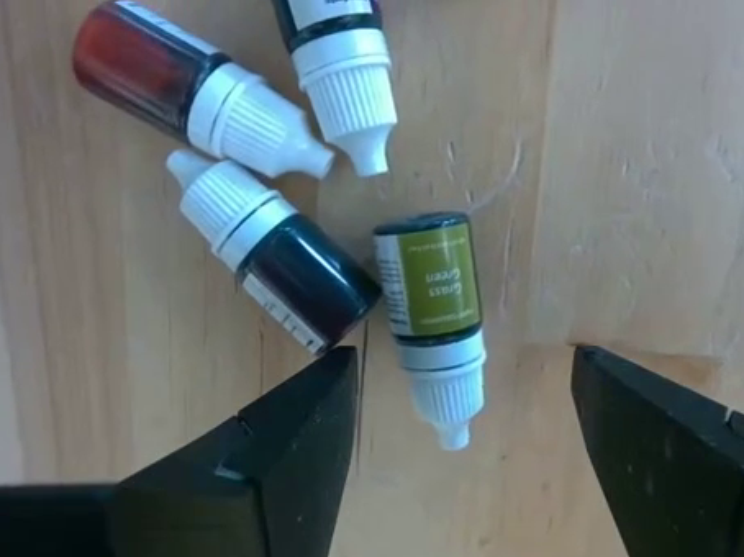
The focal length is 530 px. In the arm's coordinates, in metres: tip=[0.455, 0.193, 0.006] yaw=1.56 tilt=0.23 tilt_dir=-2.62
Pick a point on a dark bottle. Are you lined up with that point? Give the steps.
Dark bottle: pixel (300, 276)
Going straight down, the gripper lands at: (479, 375)
Gap right in the picture ≈ -0.034 m
Gap up in the picture ≈ 0.021 m
Picture right, in the arm's axes = (cos(yaw), sin(yaw)) = (cos(1.56), sin(1.56)) = (0.011, 1.000)
Picture up, in the arm's axes = (-sin(yaw), cos(yaw)) = (-1.000, 0.011)
Move = gap right × picture right + gap up × picture up = -0.034 × (0.011, 1.000) + 0.021 × (-1.000, 0.011) = (-0.021, -0.034) m
New position = tip + move = (0.455, 0.193) + (-0.021, -0.034) = (0.434, 0.159) m
Distance to move = √((-0.021)² + (-0.034)²) = 0.040 m
Lined up (within 0.02 m)? 0.040 ≥ 0.02, so no
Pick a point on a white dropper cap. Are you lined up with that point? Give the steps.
White dropper cap: pixel (446, 367)
Going straight down, the gripper lands at: (479, 375)
Gap right in the picture ≈ -0.006 m
Gap up in the picture ≈ 0.003 m
Picture right, in the arm's axes = (cos(yaw), sin(yaw)) = (cos(1.56), sin(1.56)) = (0.011, 1.000)
Picture up, in the arm's axes = (-sin(yaw), cos(yaw)) = (-1.000, 0.011)
Move = gap right × picture right + gap up × picture up = -0.006 × (0.011, 1.000) + 0.003 × (-1.000, 0.011) = (-0.003, -0.006) m
New position = tip + move = (0.455, 0.193) + (-0.003, -0.006) = (0.452, 0.187) m
Distance to move = √((-0.003)² + (-0.006)²) = 0.007 m
Lined up (within 0.02 m)? 0.007 < 0.02, so yes
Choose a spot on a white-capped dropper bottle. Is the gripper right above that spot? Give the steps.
White-capped dropper bottle: pixel (328, 18)
Going straight down, the gripper lands at: (479, 375)
Gap right in the picture ≈ -0.027 m
Gap up in the picture ≈ 0.067 m
Picture right, in the arm's axes = (cos(yaw), sin(yaw)) = (cos(1.56), sin(1.56)) = (0.011, 1.000)
Picture up, in the arm's axes = (-sin(yaw), cos(yaw)) = (-1.000, 0.011)
Move = gap right × picture right + gap up × picture up = -0.027 × (0.011, 1.000) + 0.067 × (-1.000, 0.011) = (-0.067, -0.026) m
New position = tip + move = (0.455, 0.193) + (-0.067, -0.026) = (0.388, 0.167) m
Distance to move = √((-0.067)² + (-0.026)²) = 0.072 m
Lined up (within 0.02 m)? 0.072 ≥ 0.02, so no
